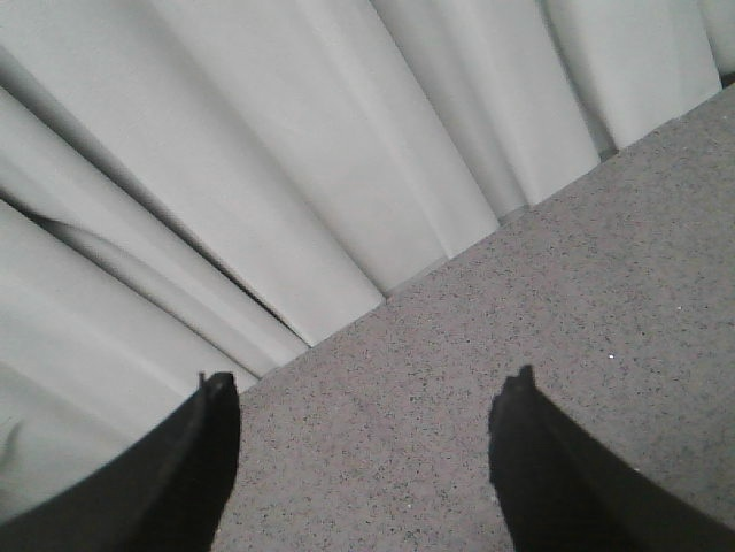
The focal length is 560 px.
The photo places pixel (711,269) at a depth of 50.5 centimeters.
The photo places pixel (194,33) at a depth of 45.3 centimeters.
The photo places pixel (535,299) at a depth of 56.7 centimeters.
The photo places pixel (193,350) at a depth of 60.4 centimeters.
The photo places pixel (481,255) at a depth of 63.4 centimeters.
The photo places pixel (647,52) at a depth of 56.5 centimeters.
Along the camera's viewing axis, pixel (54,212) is 48.2 centimeters out.
